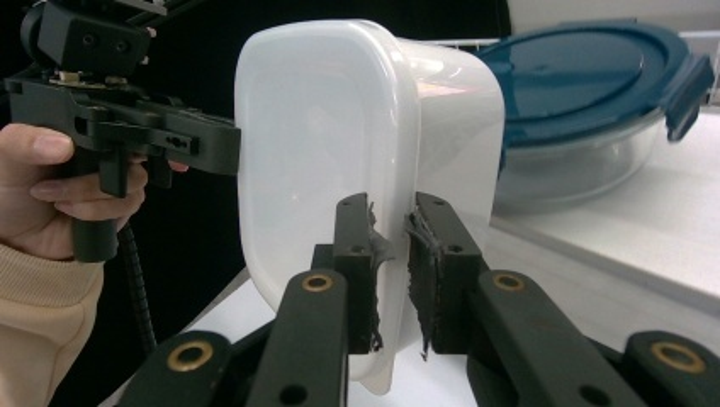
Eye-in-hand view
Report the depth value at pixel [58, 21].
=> 0.194 meters from the camera.
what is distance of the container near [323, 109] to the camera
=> Maybe 0.129 meters.
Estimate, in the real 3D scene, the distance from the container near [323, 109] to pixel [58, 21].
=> I get 0.172 meters.
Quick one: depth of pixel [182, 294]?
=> I'd say 1.069 meters.
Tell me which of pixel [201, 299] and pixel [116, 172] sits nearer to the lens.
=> Going with pixel [116, 172].
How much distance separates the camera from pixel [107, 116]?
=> The camera is 0.172 meters from pixel [107, 116].
